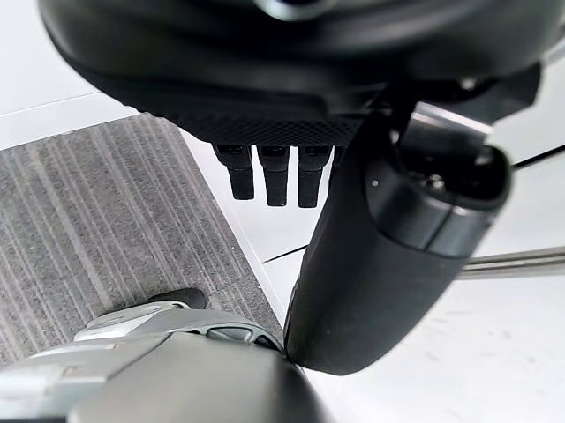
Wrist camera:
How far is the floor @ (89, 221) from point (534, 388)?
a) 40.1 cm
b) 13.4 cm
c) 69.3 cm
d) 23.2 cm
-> c
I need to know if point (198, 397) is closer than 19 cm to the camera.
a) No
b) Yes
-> b
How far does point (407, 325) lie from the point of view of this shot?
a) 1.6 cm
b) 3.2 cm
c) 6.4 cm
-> c
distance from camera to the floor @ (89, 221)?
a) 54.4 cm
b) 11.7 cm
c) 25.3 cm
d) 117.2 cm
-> a
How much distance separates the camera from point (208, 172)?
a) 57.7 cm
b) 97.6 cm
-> a
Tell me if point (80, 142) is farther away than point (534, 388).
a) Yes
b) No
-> a
